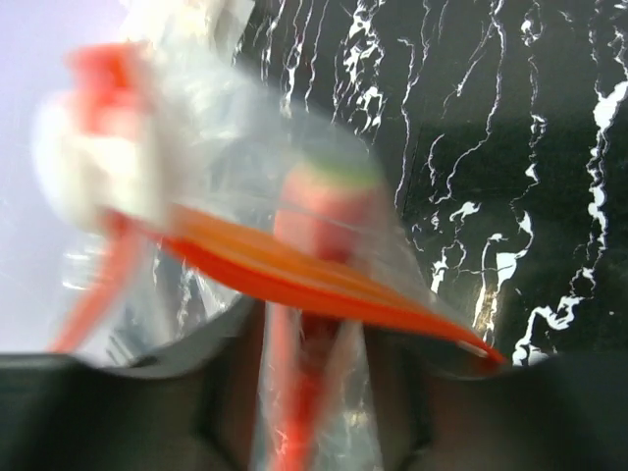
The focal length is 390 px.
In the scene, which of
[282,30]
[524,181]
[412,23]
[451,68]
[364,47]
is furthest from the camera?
[282,30]

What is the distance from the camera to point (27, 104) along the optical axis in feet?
2.074

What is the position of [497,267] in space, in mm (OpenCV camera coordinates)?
(120, 18, 255)

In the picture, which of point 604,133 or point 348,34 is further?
point 348,34

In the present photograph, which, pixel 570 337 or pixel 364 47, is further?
pixel 364 47

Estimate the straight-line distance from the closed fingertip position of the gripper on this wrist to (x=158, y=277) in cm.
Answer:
58.0

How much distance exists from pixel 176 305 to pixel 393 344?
0.563m

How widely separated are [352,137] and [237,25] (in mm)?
326

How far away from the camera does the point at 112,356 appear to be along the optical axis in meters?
0.770

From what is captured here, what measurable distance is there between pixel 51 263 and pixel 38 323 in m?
0.114

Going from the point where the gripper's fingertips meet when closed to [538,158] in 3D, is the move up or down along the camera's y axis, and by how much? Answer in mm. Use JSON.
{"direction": "up", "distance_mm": 72}

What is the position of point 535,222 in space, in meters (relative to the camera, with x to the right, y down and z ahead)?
(0.138, -0.011, 0.242)

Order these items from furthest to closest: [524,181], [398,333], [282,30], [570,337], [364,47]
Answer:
[282,30] > [364,47] > [524,181] > [570,337] > [398,333]

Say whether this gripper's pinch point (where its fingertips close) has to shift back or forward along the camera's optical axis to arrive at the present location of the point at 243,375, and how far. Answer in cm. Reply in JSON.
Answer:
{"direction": "back", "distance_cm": 4.7}

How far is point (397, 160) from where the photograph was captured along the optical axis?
0.326 m

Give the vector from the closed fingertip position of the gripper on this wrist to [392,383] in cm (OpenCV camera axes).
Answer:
(1.9, 1.4, -5.9)

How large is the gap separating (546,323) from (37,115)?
782mm

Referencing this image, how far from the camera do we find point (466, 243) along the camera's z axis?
10.76 inches

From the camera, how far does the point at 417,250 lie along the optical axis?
0.989 ft

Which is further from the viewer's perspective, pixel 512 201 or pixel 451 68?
pixel 451 68

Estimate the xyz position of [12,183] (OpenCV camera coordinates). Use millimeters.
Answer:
(-513, -94, 637)

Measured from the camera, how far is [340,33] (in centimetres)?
39.9

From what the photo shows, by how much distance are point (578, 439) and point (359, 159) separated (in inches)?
13.33

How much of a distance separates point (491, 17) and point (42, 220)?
0.742 metres

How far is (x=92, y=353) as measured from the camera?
0.781 m

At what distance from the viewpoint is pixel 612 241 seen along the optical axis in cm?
21.2

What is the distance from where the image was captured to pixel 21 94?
24.59 inches
